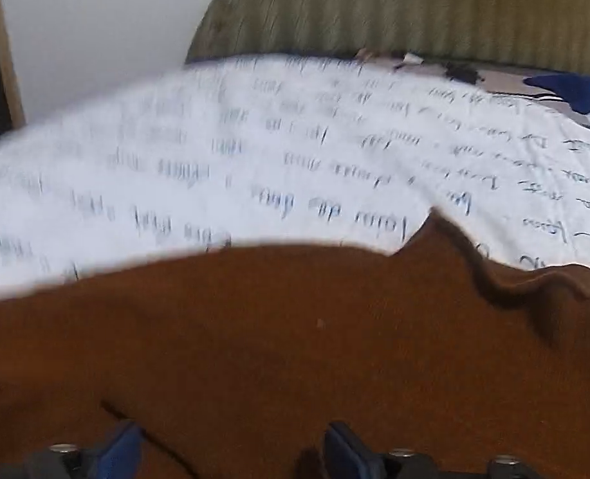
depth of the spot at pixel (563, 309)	9 inches
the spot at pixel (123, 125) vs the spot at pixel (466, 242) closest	The spot at pixel (466, 242)
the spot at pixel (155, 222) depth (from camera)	13 inches
